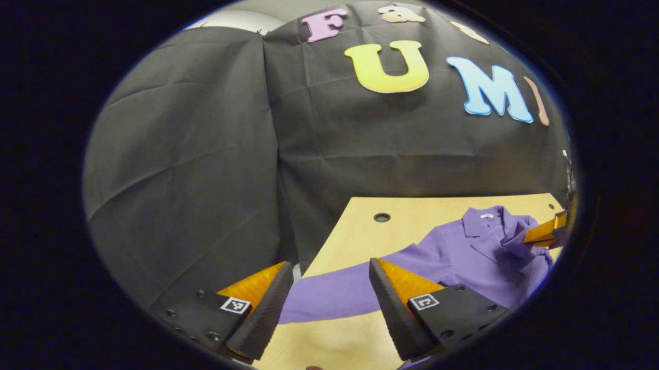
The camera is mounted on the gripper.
Does the point at (382,214) lie farther from the camera than the point at (406,288)? Write 1 for yes and 0 for no.
1
closest to cam between the light wooden table at (412,208) and the point at (280,76)?
The light wooden table at (412,208)
From the camera, how far is the point at (410,113)?
0.553 meters
How far away does the long purple ribbed-knit sleeve at (334,296) sit from the point where this was shot?
0.264 meters
the depth at the point at (382,255)?
0.365 meters
Is the point at (466,190) nearer the camera than the point at (260,284), or is it the reverse?
The point at (260,284)
Please compute the straight-line distance between the long purple ribbed-knit sleeve at (334,296) and the light wooden table at (412,208).
0.442 meters
